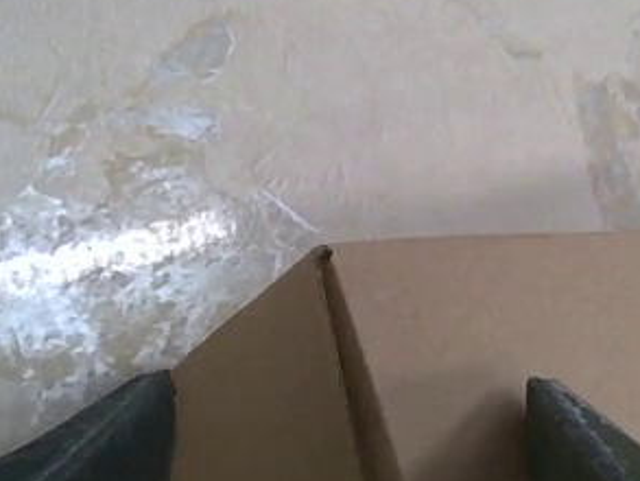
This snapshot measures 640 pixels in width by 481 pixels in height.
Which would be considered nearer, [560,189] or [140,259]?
[140,259]

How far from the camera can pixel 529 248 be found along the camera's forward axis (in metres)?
0.163

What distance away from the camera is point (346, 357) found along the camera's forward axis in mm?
134

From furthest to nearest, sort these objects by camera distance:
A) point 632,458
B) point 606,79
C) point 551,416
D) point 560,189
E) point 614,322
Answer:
point 606,79
point 560,189
point 614,322
point 551,416
point 632,458

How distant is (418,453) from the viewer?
124 millimetres

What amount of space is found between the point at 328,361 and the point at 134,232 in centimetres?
10.2

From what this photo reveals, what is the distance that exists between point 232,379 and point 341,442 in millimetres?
42

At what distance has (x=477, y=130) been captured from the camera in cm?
29.3

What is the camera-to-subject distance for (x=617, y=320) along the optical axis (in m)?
0.164

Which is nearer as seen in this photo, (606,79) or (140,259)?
(140,259)

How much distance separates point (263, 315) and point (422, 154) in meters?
0.135

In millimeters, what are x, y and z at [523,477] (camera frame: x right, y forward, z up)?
(33, 133, -38)

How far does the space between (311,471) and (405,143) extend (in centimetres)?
15.4

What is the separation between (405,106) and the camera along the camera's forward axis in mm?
278

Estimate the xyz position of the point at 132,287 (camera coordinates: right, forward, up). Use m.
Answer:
(-0.047, 0.219, -0.012)

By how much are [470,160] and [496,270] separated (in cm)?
13.9

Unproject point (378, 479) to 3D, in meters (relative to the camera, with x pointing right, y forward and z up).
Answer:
(0.009, 0.125, -0.035)

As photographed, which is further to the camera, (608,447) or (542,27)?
(542,27)

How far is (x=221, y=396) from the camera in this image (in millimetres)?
172

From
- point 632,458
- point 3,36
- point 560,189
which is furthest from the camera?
point 560,189

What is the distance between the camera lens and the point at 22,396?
201 millimetres

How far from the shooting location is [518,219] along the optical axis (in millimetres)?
295

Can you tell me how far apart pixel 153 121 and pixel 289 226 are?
4.7cm
